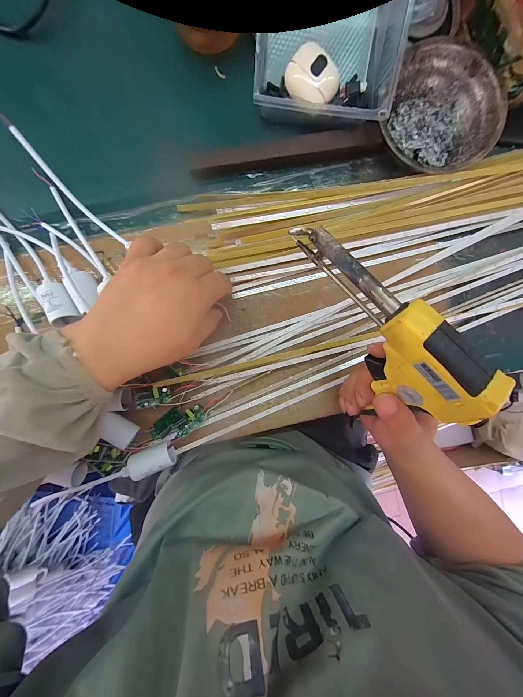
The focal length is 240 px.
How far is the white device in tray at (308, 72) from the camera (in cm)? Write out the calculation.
Edges: (312, 41), (312, 103)
Real size ≈ 6.4 cm
Size in pixels = 103 − 41 = 62 px
Distance = focal length × real size / size in pixels = 240 × 6.4 / 62 = 24.8 cm
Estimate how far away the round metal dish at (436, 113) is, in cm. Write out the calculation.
Edges: (443, 36), (443, 173)
Real size ≈ 14.8 cm
Size in pixels = 173 − 36 = 137 px
Distance = focal length × real size / size in pixels = 240 × 14.8 / 137 = 25.9 cm
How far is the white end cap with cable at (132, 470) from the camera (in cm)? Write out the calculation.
Edges: (36, 508), (172, 445)
Real size ≈ 16.6 cm
Size in pixels = √((172 − 36)² + (508 − 445)²) = 150 px
Distance = focal length × real size / size in pixels = 240 × 16.6 / 150 = 26.6 cm
